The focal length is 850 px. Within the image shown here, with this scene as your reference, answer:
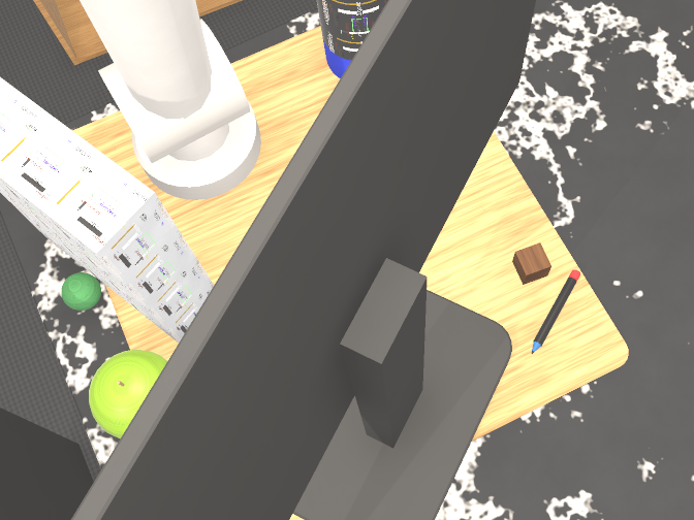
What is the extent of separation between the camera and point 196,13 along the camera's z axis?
57.8 cm

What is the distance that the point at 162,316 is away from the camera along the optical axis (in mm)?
693

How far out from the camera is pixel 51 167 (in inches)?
22.99

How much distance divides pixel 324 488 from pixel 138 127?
0.329 meters

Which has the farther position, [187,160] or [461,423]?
[187,160]

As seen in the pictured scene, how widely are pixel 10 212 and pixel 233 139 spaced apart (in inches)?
8.93

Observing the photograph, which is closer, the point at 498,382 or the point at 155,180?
the point at 498,382

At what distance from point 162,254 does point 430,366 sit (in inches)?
9.61

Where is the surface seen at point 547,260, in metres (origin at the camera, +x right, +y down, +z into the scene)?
(0.174, 0.000, 0.734)

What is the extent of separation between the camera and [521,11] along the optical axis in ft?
1.761

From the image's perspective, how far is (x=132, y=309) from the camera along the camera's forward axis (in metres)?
0.772

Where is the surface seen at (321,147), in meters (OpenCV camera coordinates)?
(-0.009, -0.039, 0.297)

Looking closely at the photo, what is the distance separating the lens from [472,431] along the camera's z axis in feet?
2.293

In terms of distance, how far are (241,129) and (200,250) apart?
0.386ft

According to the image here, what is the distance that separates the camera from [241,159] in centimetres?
78.3

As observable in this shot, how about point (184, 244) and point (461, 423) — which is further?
point (461, 423)

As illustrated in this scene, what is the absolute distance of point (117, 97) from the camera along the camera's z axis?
0.689 metres
